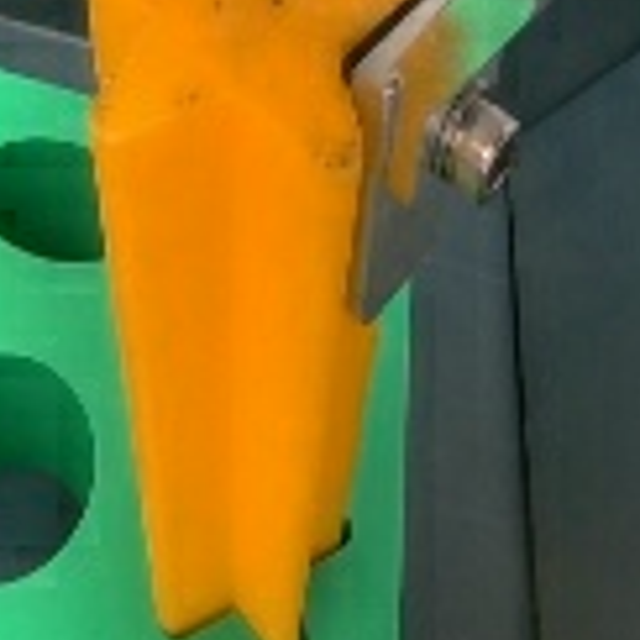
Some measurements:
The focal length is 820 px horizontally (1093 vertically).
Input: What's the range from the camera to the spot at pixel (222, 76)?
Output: roughly 112 millimetres
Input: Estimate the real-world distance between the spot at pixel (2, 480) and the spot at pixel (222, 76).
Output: roughly 175 millimetres
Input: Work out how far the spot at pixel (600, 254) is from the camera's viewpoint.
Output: roughly 321 millimetres
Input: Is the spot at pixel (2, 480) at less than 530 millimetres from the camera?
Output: yes
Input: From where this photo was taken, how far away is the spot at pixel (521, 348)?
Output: roughly 326 millimetres
